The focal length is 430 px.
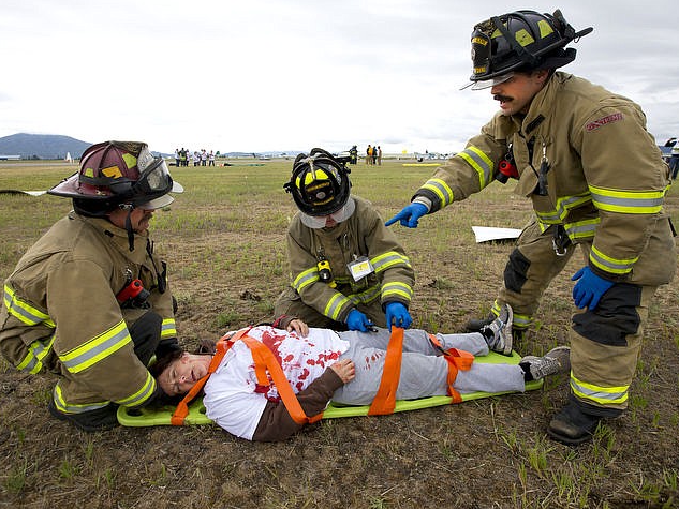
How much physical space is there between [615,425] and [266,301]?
12.0 feet

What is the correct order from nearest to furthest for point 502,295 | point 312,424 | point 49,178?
point 312,424 < point 502,295 < point 49,178

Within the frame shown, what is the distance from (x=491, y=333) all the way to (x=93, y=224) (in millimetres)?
3357

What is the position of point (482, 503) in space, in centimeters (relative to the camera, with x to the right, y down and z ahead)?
(78, 135, 231)

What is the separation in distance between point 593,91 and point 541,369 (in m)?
1.99

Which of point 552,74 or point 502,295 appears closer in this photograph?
point 552,74

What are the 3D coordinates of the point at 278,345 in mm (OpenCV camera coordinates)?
(-455, 679, 3175)

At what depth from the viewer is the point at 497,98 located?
2.89 m

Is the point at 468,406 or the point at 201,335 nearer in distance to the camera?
the point at 468,406

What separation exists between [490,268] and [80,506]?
5.62 metres

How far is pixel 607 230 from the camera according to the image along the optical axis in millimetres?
2455

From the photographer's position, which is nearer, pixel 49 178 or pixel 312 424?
pixel 312 424

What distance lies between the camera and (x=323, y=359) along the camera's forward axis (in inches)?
124

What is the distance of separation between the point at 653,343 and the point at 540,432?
202cm

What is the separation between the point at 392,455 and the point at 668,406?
2.09 meters

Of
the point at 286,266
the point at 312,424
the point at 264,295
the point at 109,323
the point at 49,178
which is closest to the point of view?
the point at 109,323

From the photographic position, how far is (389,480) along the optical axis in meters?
2.49

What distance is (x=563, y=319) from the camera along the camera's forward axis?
15.2ft

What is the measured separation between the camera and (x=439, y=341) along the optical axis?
12.0 feet

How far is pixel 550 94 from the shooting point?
8.84ft

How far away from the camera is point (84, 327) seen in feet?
7.98

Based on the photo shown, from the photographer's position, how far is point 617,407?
8.99 ft

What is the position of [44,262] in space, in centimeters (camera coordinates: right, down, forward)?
(-173, 4, 251)
